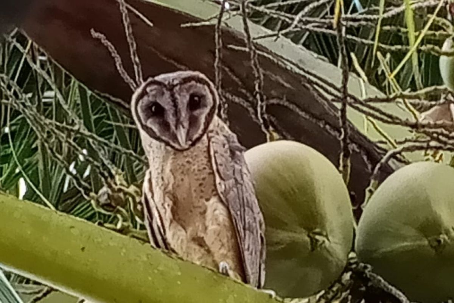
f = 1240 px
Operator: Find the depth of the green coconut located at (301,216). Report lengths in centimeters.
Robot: 179.8 cm.
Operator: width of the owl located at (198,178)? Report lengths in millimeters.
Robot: 152 mm.
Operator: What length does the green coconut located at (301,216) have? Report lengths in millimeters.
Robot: 224 mm.
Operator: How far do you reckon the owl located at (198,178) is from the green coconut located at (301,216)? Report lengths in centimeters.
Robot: 16.5 cm.
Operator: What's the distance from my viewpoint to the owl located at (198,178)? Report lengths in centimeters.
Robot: 174.9 cm.
